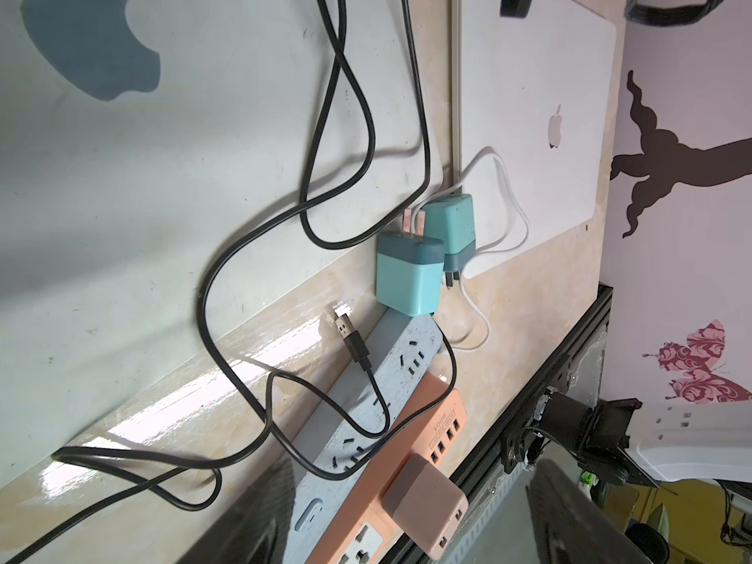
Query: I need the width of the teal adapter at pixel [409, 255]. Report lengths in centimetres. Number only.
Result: 4.2
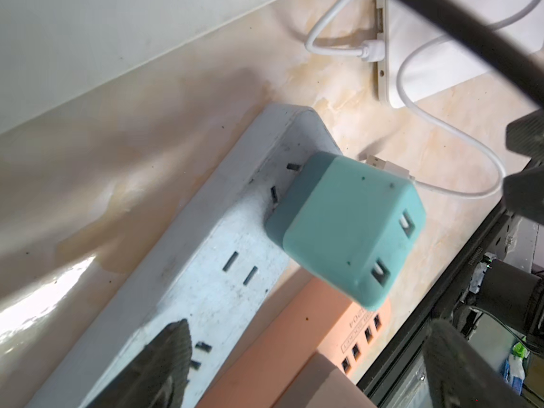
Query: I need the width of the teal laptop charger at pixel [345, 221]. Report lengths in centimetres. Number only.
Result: 5.0
